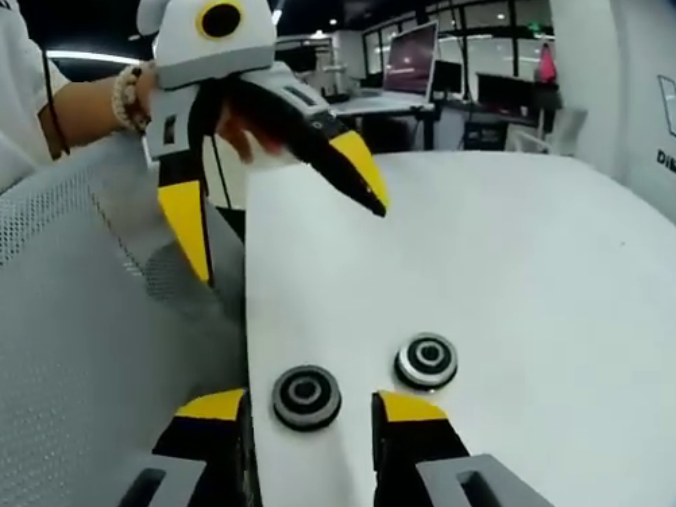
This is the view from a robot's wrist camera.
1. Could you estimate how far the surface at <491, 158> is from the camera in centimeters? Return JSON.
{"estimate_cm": 57.3}
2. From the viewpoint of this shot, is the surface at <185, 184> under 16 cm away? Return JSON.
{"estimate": true}
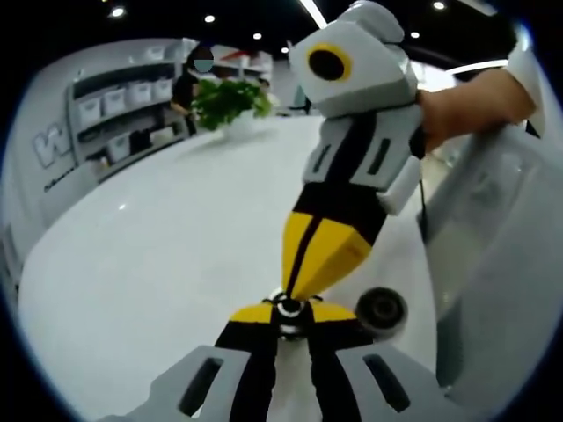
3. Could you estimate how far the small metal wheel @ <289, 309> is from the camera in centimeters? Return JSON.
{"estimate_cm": 12.0}
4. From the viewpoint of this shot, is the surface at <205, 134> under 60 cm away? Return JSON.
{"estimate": false}
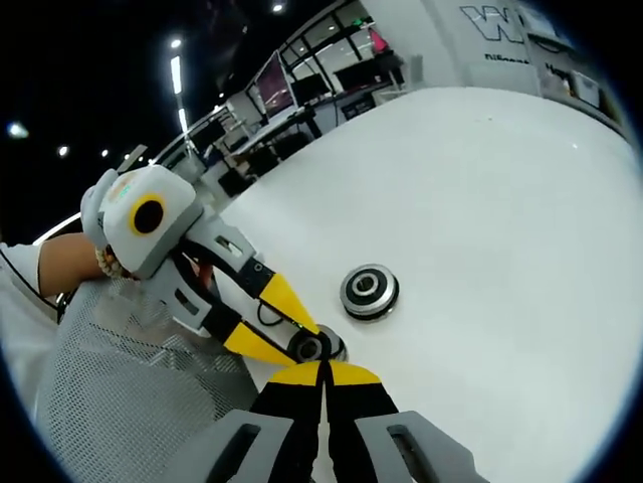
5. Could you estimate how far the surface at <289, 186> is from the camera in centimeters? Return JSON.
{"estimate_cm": 39.4}
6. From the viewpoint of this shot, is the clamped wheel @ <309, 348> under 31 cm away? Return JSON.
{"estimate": true}
